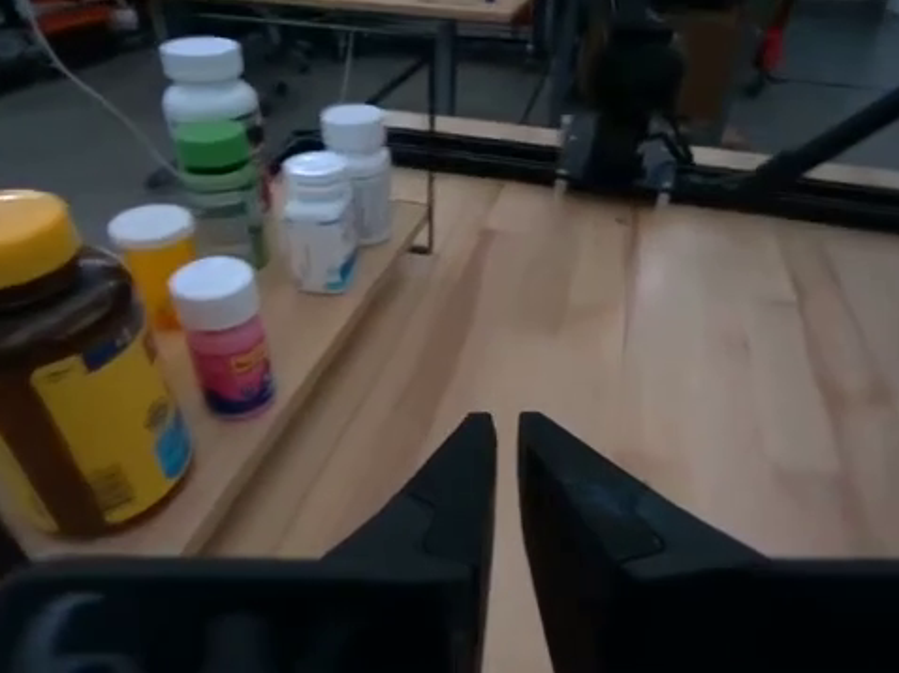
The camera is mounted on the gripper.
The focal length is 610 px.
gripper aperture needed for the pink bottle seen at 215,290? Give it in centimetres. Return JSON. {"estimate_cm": 3.4}
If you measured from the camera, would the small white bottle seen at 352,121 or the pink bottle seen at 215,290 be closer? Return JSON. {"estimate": "pink bottle"}
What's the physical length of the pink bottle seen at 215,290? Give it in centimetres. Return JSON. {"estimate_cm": 8.4}
